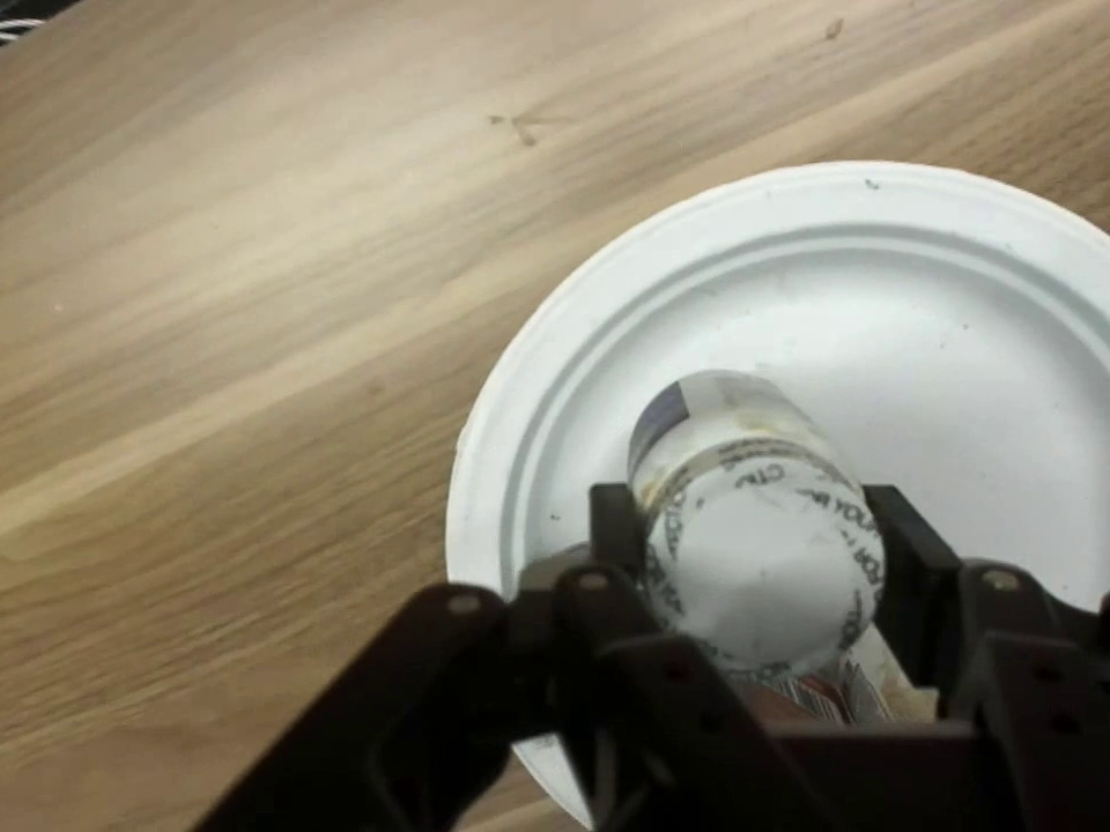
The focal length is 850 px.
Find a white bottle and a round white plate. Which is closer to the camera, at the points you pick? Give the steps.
White bottle: at (766, 562), depth ≈ 14.2 cm
Round white plate: at (986, 348), depth ≈ 23.8 cm
Compare the depths: 14.2 < 23.8
Answer: white bottle
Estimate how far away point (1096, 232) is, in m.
0.213
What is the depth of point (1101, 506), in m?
0.243
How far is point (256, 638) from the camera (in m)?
0.276
